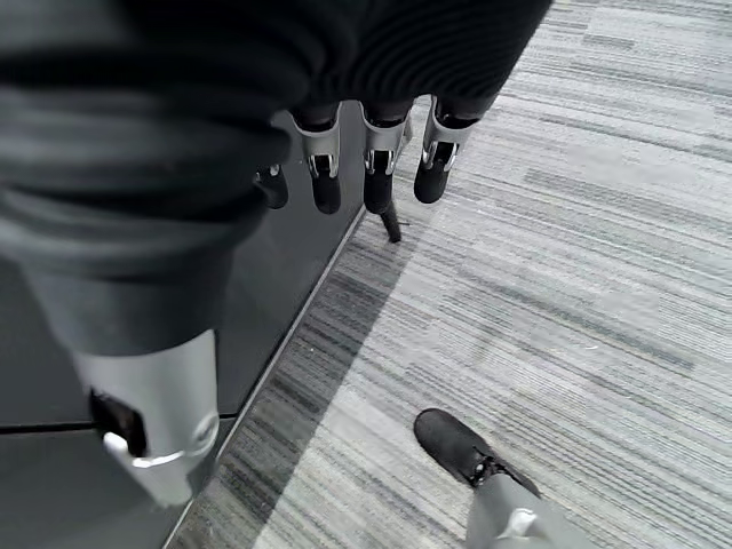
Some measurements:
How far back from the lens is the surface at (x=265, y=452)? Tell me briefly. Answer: The surface at (x=265, y=452) sits 61.2 cm from the camera.
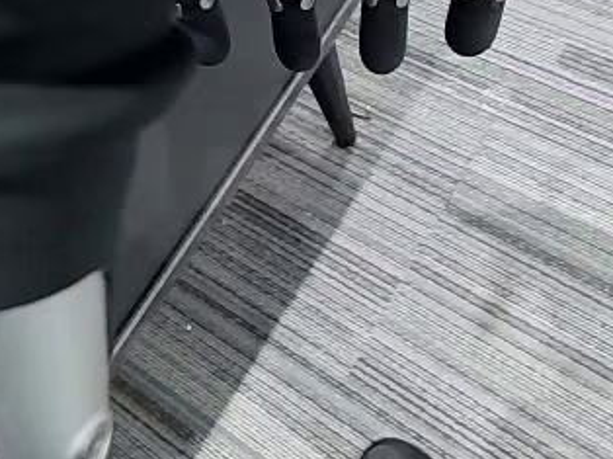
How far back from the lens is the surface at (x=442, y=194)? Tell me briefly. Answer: The surface at (x=442, y=194) sits 62.0 cm from the camera.
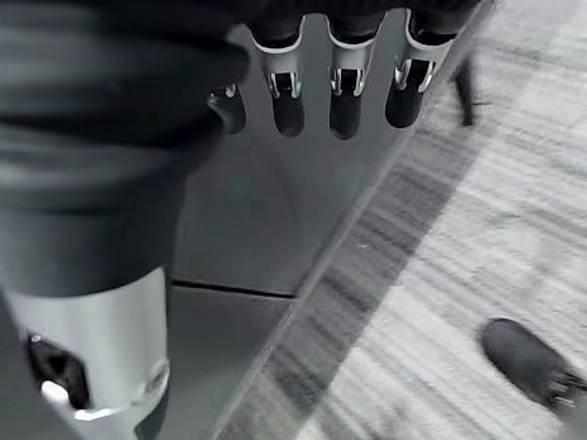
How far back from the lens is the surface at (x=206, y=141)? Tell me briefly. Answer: The surface at (x=206, y=141) sits 6.7 cm from the camera.
